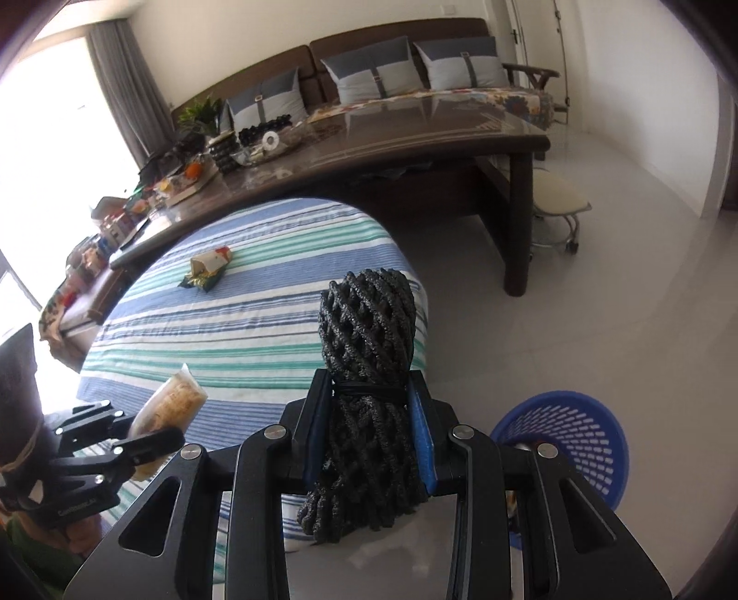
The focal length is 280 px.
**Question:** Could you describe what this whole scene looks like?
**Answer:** This is a bright indoor room with a pale shiny floor, a long dark table and a wooden seat behind it with grey and white cushions. In front is a rounded surface covered by a striped blue, green and white cloth with a crumpled packet on it, and a blue plastic basket sits on the floor nearby. A black gripper in the foreground holds a dark, knotted rope-like bundle, while another gripper on the left holds a small clear packet.

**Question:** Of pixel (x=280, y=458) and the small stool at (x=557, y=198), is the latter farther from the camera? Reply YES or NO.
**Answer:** YES.

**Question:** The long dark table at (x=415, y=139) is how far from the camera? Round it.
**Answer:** 20 in.

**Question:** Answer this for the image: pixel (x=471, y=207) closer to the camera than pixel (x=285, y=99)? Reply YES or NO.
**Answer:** YES.

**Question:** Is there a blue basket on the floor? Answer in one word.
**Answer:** Yes

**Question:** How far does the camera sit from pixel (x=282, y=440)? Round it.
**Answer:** 3 in.

